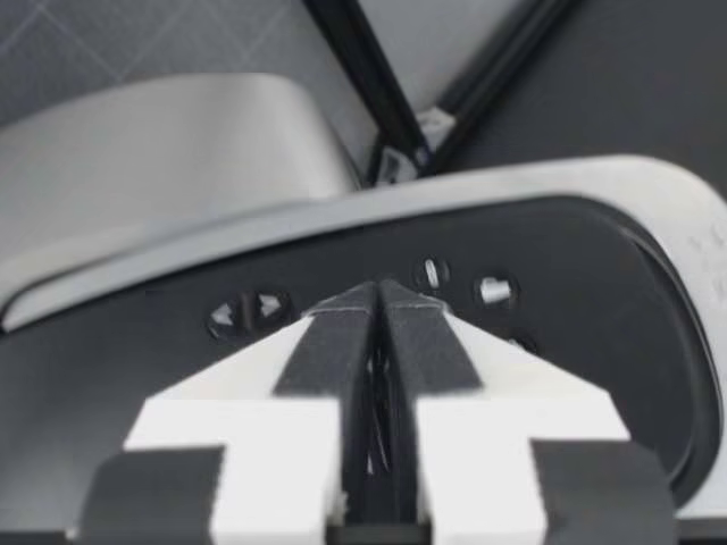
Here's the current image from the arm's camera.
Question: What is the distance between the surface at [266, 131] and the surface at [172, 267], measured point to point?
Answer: 5.6 centimetres

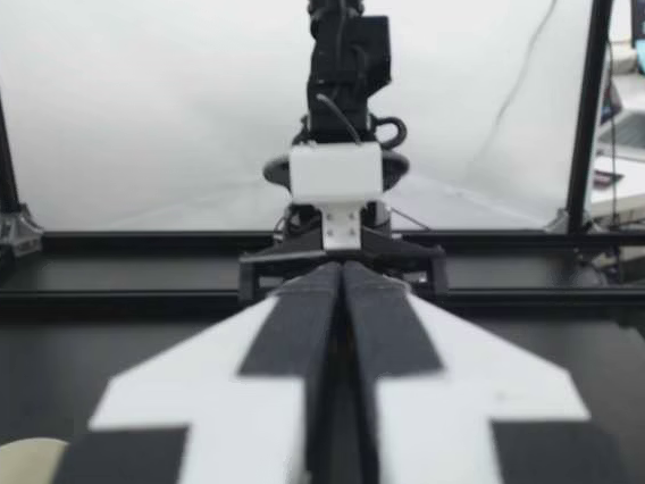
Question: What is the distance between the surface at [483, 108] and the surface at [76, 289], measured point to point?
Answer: 53.4 centimetres

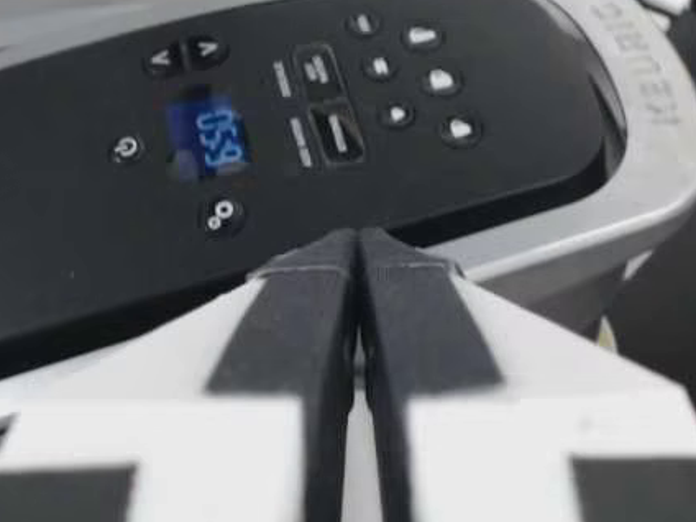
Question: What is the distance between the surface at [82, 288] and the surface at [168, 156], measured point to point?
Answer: 3.7 centimetres

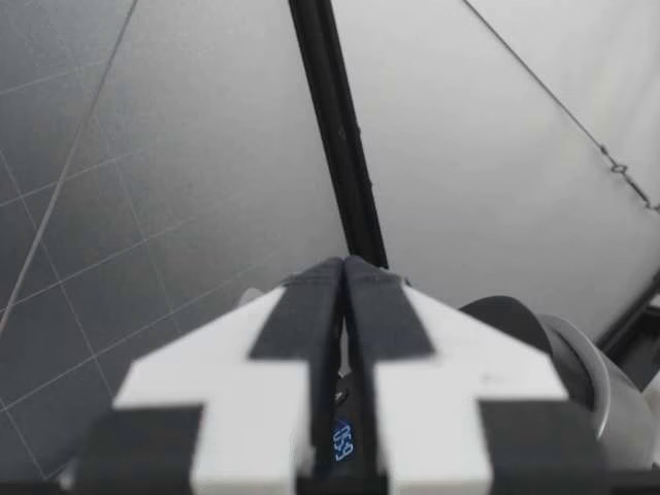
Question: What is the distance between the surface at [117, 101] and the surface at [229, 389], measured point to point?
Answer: 31.8 centimetres

